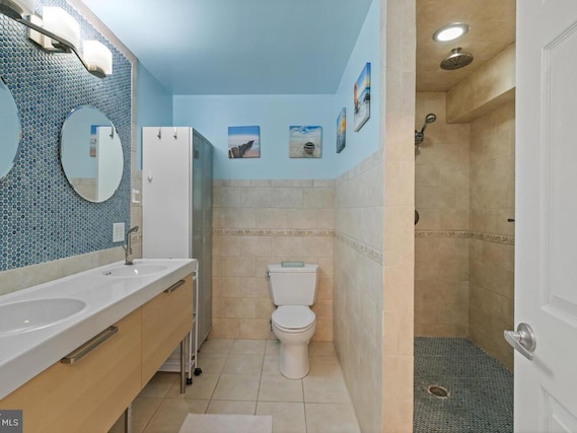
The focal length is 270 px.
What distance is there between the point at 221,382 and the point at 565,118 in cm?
225

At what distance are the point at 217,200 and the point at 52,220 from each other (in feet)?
4.85

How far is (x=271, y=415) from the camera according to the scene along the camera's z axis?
66.1 inches

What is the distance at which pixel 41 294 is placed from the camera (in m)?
1.08

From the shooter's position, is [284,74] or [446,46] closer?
[446,46]

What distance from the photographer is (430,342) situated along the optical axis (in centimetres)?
261

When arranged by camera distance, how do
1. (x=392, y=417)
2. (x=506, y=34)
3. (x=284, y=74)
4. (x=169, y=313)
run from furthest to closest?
(x=284, y=74), (x=506, y=34), (x=169, y=313), (x=392, y=417)

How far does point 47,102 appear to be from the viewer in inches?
49.6

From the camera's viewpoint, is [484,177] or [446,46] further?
[484,177]

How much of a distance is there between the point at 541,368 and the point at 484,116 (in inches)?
97.8

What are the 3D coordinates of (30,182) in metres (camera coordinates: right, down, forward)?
(-1.17, -0.16, 1.18)

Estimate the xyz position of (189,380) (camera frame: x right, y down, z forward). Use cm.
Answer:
(-73, 119, 194)

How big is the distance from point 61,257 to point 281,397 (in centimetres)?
160

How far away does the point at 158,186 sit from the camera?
206cm

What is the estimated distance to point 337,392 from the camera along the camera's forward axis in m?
1.92

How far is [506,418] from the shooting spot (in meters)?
1.67

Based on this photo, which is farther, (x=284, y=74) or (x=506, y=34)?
(x=284, y=74)

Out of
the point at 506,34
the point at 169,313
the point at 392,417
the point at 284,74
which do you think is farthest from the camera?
the point at 284,74

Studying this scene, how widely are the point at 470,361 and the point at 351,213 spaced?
1618mm

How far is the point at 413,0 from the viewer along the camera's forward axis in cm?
126

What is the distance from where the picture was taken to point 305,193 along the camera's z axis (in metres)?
2.71

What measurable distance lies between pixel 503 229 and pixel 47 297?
2.95 m

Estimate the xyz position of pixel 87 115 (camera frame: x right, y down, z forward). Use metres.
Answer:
(-1.16, -0.59, 1.52)
